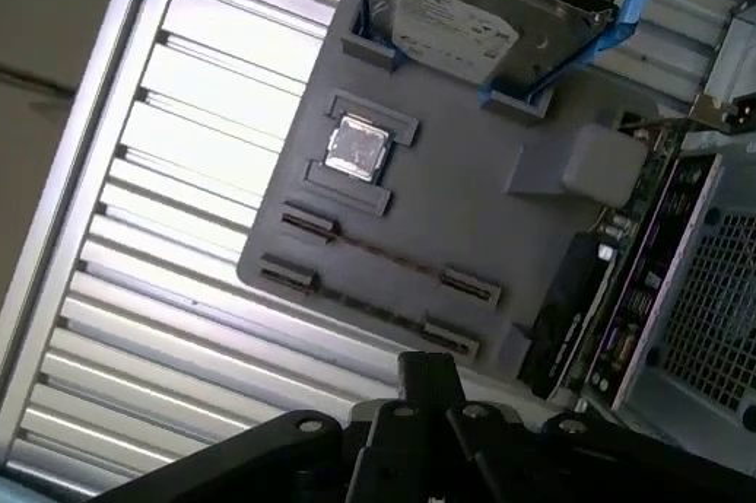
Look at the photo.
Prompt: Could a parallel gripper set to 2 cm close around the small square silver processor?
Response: no

